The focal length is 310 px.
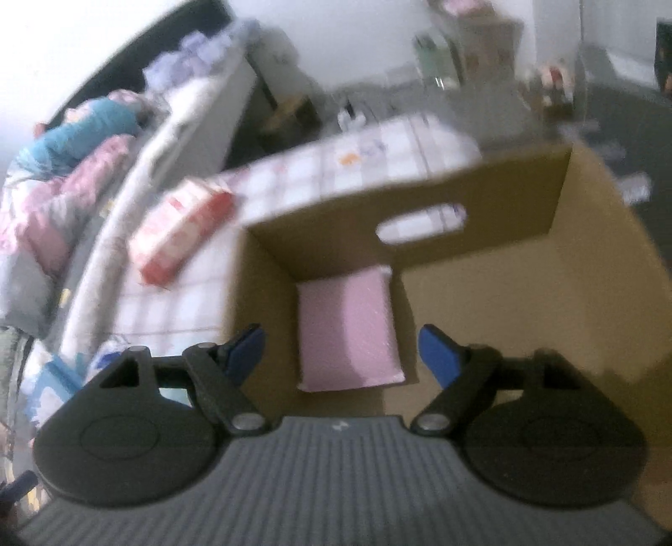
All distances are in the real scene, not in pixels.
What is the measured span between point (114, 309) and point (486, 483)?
57.6cm

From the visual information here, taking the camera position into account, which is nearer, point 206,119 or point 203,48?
point 206,119

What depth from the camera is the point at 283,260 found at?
263 mm

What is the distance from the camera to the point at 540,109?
3.228 feet

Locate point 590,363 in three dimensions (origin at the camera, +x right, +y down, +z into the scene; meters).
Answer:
(0.206, 0.087, 0.190)

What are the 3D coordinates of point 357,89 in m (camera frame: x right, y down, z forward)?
(0.087, -0.959, 1.602)

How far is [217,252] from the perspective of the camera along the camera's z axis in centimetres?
42.2

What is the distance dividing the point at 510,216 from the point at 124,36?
87.26 inches

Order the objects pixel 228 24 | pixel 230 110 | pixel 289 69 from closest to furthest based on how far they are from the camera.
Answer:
pixel 230 110
pixel 228 24
pixel 289 69

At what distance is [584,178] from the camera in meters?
0.193

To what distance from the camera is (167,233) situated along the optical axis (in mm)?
405

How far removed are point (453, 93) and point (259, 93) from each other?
41.55 inches

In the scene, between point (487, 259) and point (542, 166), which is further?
point (487, 259)

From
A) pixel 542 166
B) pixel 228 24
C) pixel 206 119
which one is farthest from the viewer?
pixel 228 24

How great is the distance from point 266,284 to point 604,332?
295 millimetres

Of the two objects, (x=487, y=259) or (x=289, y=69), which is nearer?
(x=487, y=259)

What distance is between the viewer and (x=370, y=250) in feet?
0.852

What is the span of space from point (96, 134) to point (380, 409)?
1184mm

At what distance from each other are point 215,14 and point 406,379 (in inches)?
72.87

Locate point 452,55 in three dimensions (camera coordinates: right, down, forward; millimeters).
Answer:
(539, -989, 1229)

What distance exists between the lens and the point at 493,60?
118.9 centimetres

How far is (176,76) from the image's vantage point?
1.190 meters

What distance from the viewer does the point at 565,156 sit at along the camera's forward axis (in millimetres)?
184
